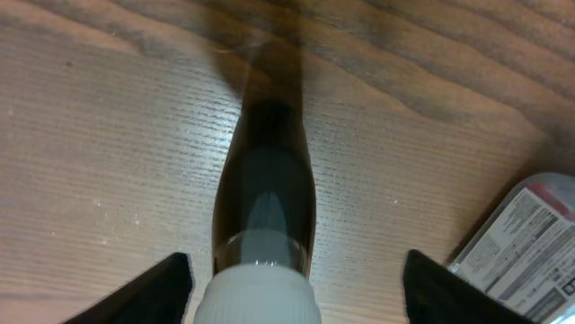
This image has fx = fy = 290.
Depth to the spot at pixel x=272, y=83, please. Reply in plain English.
The spot at pixel x=272, y=83 has a depth from the camera of 14.0 centimeters.
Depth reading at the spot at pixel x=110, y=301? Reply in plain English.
From the lens, the spot at pixel x=110, y=301 is about 6.3 centimeters away.
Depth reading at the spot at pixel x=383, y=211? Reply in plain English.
Relative to the camera, the spot at pixel x=383, y=211 sits at a depth of 18.3 centimeters.
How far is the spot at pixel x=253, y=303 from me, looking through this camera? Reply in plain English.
The z-distance from the camera to the spot at pixel x=253, y=303 is 5.8 centimeters.
